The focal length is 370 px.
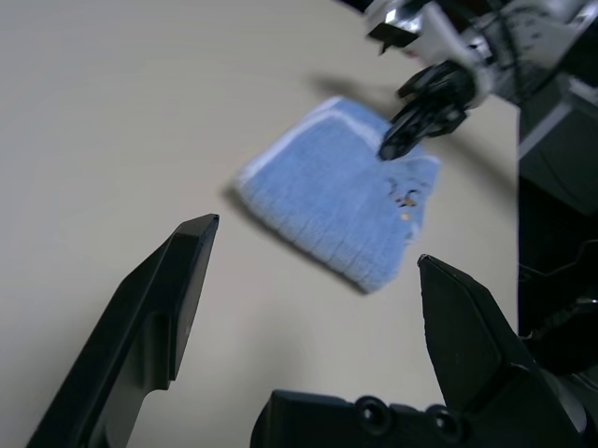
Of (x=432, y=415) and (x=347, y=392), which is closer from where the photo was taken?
(x=432, y=415)

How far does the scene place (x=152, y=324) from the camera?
76 mm

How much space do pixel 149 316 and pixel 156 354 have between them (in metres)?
0.01

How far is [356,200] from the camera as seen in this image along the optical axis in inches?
10.94

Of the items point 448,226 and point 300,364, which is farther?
point 448,226

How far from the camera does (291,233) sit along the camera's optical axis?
0.800 ft

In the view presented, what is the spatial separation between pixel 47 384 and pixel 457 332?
165 millimetres

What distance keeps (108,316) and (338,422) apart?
0.160 feet

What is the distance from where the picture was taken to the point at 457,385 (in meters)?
0.09

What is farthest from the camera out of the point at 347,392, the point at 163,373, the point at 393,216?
the point at 393,216

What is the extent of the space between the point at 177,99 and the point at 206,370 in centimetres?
23.5

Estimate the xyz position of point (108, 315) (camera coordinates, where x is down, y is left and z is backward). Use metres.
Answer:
(0.018, 0.038, -0.074)

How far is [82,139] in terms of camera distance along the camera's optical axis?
0.827 ft

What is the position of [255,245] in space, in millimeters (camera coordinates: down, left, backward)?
(13, 28, -243)

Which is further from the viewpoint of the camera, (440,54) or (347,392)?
(440,54)

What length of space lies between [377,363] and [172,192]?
0.17 meters

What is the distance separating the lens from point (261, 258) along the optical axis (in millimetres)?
239

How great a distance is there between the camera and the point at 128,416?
0.237 feet

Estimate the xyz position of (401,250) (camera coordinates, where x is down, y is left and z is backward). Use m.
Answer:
(0.017, -0.071, -0.256)

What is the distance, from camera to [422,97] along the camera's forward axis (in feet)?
1.12

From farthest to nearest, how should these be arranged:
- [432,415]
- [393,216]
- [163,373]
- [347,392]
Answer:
1. [393,216]
2. [347,392]
3. [163,373]
4. [432,415]

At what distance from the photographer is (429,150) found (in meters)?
0.40

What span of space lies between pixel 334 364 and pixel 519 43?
33.7 centimetres
